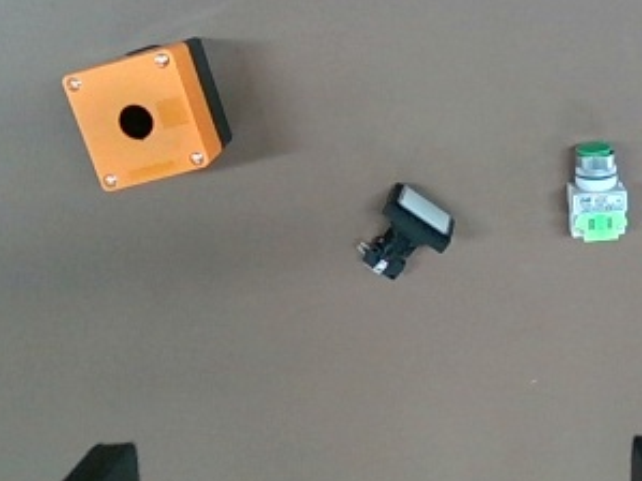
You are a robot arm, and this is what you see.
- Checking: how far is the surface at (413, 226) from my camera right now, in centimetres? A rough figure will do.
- ~56 cm.
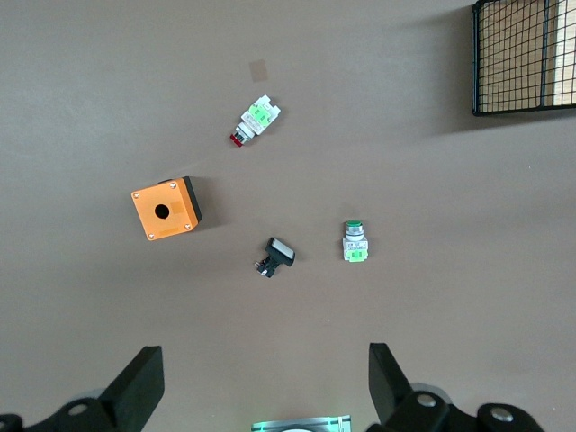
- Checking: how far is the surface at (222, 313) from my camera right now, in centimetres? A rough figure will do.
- ~63 cm.
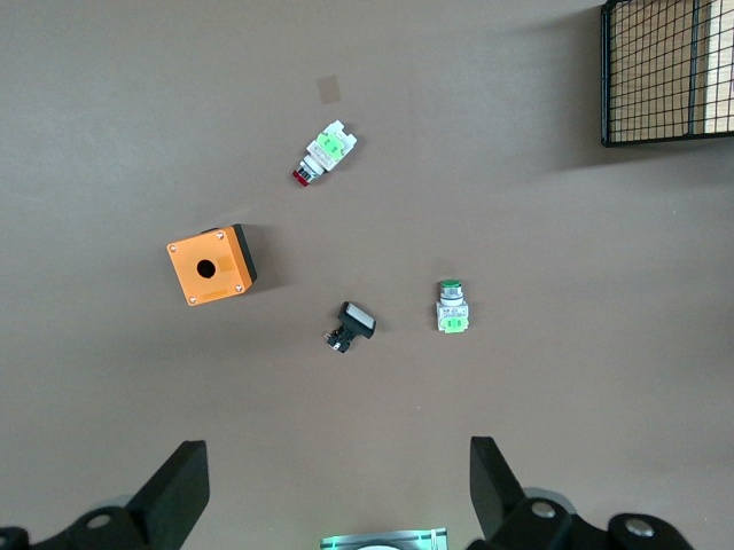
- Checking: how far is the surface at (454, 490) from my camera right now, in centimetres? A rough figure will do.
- ~67 cm.
